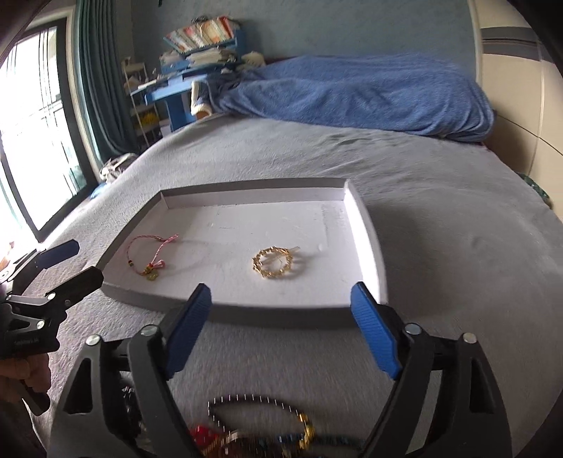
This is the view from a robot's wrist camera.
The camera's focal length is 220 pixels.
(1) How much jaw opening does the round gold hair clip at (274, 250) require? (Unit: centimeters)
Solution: 4
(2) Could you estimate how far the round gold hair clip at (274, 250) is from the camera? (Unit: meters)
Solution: 0.23
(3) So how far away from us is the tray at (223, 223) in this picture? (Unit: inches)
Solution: 11
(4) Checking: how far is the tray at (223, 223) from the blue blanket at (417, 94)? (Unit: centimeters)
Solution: 87
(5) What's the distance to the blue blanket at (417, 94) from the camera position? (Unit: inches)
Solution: 23
